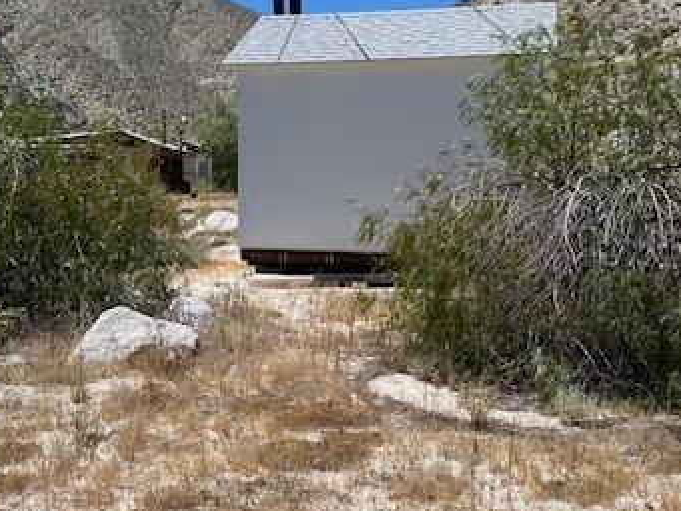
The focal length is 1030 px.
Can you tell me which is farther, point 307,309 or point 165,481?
point 307,309

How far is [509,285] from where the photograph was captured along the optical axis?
818 centimetres

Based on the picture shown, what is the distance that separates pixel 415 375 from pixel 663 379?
187 cm

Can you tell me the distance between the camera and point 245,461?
6.23m

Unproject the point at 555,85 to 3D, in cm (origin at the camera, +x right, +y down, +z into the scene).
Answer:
(178, -142, 869)

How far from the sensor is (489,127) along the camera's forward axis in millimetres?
9096

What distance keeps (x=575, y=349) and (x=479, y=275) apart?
916mm

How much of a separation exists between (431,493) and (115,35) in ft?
215

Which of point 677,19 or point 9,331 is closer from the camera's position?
point 9,331

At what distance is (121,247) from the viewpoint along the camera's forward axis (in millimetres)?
11203

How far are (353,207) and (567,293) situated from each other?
6.45m

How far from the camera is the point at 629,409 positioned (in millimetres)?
7463

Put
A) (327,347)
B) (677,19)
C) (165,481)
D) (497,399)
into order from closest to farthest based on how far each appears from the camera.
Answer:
(165,481)
(497,399)
(327,347)
(677,19)

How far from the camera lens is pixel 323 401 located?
7.59 m

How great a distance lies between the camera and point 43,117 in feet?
37.7

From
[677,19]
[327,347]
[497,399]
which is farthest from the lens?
[677,19]

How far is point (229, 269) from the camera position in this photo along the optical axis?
16148mm

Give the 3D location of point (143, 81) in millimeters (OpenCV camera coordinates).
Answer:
(-12300, -10864, 63353)

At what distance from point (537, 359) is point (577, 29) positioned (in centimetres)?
286

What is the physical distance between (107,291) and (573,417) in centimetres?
554

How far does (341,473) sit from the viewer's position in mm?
6088

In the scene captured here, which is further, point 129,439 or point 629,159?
point 629,159

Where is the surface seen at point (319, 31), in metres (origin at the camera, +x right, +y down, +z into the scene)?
(-0.32, -3.37, 15.40)
